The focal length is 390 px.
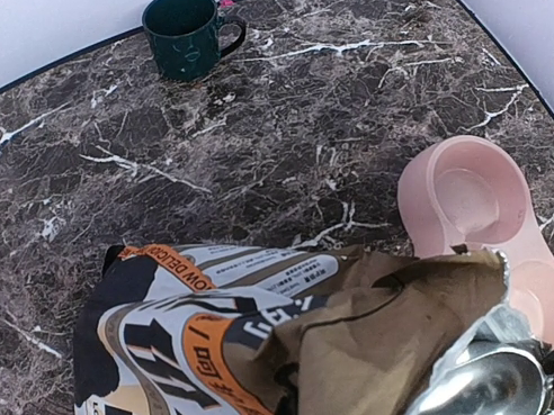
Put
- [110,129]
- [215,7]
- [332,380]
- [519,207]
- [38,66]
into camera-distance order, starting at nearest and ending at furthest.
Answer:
[332,380] → [519,207] → [215,7] → [110,129] → [38,66]

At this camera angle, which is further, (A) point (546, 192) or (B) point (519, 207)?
(A) point (546, 192)

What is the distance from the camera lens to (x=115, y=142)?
428 millimetres

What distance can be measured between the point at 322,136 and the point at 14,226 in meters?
0.382

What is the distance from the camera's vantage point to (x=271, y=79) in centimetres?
47.1

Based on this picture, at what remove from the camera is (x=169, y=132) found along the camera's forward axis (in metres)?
0.436

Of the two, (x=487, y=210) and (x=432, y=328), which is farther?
(x=487, y=210)

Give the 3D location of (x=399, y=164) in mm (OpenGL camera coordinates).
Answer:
(143, 50, -436)

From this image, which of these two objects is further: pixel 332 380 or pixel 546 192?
pixel 546 192

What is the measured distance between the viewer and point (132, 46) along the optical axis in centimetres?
48.4

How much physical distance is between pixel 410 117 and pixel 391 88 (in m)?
0.049

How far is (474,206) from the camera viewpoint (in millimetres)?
412

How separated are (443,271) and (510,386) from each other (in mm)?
74

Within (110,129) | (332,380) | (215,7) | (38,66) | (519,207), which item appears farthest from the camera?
(38,66)

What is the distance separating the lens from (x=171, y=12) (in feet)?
1.403

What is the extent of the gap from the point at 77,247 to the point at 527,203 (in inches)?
19.65

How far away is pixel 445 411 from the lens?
130mm

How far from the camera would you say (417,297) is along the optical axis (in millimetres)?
98

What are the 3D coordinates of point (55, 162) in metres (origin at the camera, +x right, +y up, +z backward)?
(-0.268, 0.054, -0.415)

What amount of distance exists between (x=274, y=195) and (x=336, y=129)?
0.112 metres

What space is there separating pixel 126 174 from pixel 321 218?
8.74 inches

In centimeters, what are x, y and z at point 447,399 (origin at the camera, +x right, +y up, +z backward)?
(6.7, -7.7, -13.1)

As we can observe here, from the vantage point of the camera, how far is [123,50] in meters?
0.481
